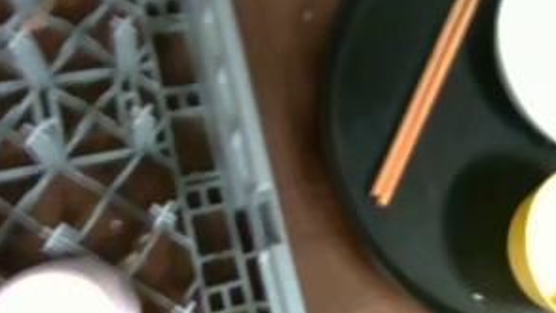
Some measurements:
Checking the point at (35, 215) against the point at (278, 238), the farther from the camera turns out to be the point at (35, 215).
The point at (412, 296) has a depth from the camera of 0.423 meters.
Seen from the camera, the point at (355, 101) lies at a depth of 0.461 meters.
The z-distance from the camera to the point at (437, 147) is 0.467 meters.
The estimated depth of the point at (95, 139) from the camera is 0.415 meters.
The estimated depth of the point at (382, 145) from the camera is 0.458 meters.
